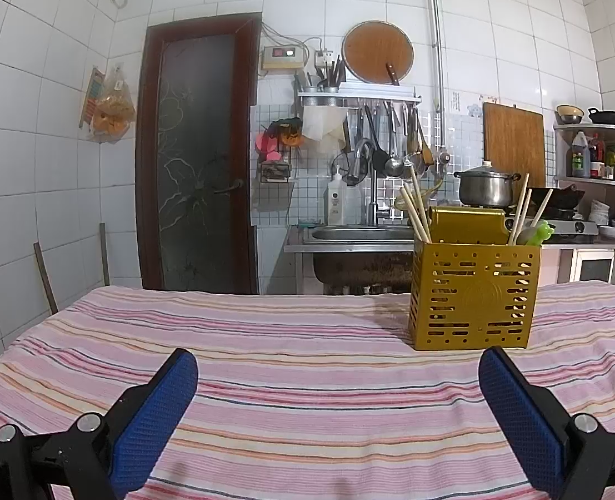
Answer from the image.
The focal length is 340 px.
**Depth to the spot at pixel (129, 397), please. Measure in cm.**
7.6 cm.

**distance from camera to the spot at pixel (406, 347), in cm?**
38.2 cm.

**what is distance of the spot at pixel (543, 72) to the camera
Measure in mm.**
1537 mm.

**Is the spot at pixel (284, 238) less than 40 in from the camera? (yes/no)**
No.

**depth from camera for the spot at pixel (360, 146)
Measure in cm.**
148.3 cm.

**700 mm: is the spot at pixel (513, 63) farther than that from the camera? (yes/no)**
Yes.

